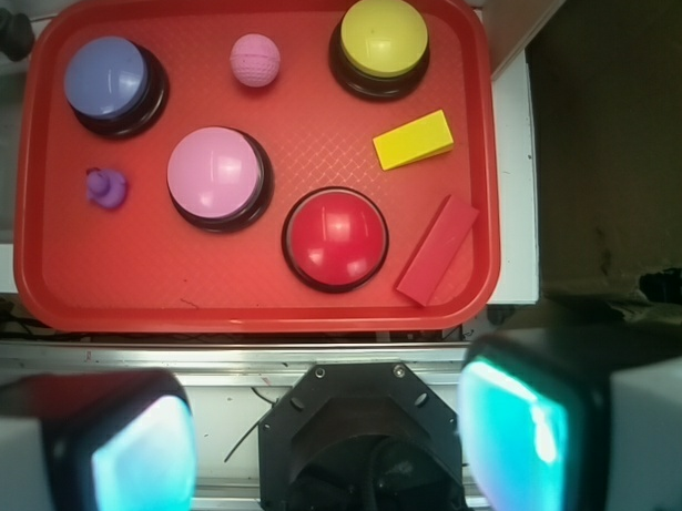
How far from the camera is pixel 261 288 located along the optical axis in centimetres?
30.3

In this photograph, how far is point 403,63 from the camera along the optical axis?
0.290 metres

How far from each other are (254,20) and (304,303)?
256 mm

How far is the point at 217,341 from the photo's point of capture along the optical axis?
30.6cm

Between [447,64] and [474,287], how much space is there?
197 mm

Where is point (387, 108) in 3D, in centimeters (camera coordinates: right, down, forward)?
(4.0, -12.8, 31.7)

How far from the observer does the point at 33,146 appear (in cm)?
29.0

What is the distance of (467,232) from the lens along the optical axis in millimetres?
303

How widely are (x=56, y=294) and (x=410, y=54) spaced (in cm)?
36.0

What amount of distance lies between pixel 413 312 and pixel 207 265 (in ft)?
0.574

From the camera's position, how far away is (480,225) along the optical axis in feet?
1.008

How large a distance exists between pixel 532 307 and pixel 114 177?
0.377m

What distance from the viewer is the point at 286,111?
0.312 metres

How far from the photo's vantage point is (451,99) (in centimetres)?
31.9

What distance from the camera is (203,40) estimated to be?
0.314 meters

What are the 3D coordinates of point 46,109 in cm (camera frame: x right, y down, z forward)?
(-26.5, -13.2, 30.0)

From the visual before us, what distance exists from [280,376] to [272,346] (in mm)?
26

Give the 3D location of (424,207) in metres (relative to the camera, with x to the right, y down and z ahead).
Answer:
(0.070, -0.040, 0.311)
